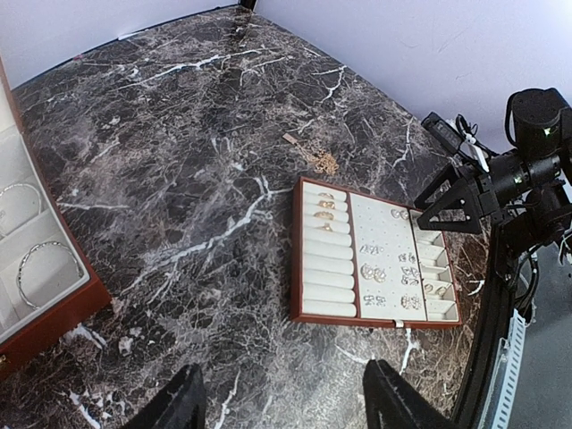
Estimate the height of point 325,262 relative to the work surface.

Measured up from the work surface, point 325,262 is at 22 millimetres.

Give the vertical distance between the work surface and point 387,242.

Relative to the work surface, the height of point 387,242 is 22 millimetres.

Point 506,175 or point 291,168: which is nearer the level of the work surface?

Of point 506,175 and point 291,168, point 291,168 is lower.

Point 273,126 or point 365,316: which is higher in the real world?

Of point 273,126 and point 365,316, point 365,316 is higher.

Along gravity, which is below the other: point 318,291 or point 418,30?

Of point 318,291 and point 418,30, point 318,291 is lower.

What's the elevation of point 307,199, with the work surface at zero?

Relative to the work surface, the height of point 307,199 is 21 millimetres.

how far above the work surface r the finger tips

The tool tip's height over the work surface is 167 millimetres.

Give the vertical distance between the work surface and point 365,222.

Relative to the work surface, the height of point 365,222 is 22 millimetres.

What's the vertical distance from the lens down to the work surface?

The lens's height over the work surface is 268 millimetres.

